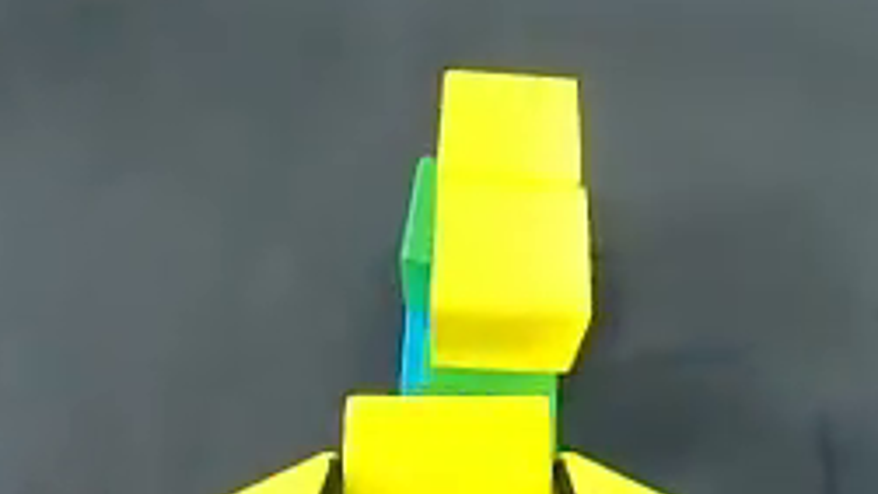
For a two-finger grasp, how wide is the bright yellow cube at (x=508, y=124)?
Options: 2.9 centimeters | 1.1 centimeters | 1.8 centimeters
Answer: 2.9 centimeters
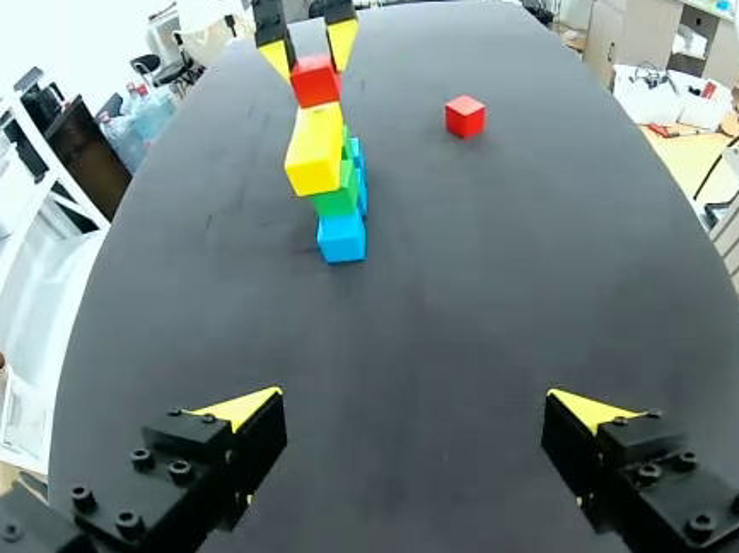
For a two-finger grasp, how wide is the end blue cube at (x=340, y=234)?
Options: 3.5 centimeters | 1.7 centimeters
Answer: 3.5 centimeters
